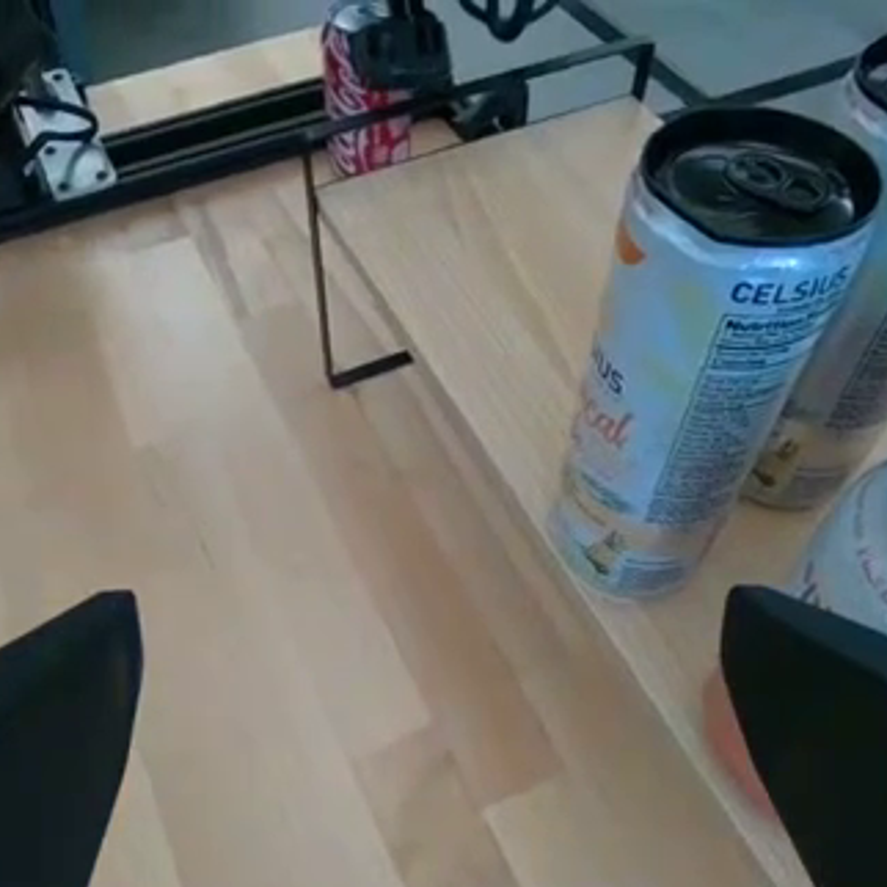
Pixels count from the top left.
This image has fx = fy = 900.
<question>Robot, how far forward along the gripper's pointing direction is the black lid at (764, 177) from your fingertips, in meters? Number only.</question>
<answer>0.129</answer>
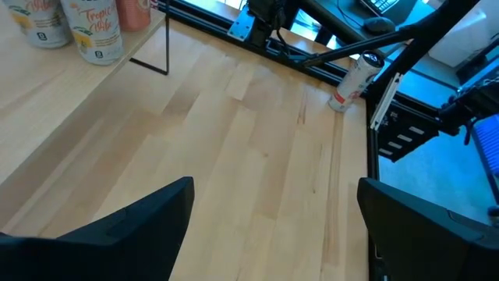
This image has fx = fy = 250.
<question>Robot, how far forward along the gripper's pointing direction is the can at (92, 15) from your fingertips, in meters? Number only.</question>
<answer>0.228</answer>
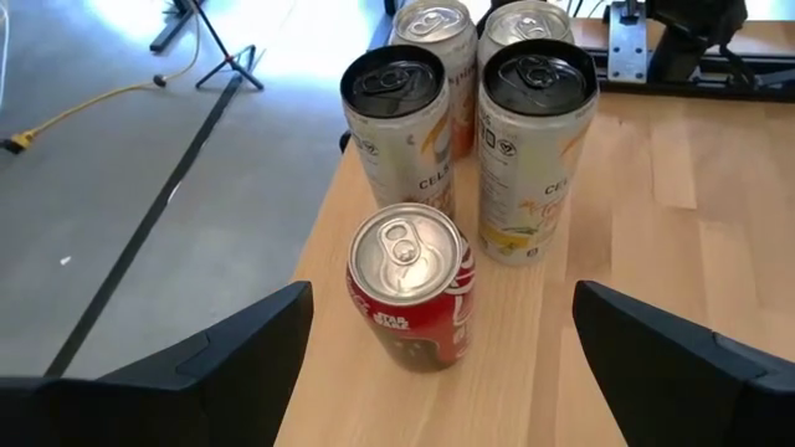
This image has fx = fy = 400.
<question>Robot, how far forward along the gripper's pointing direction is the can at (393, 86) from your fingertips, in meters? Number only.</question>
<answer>0.119</answer>
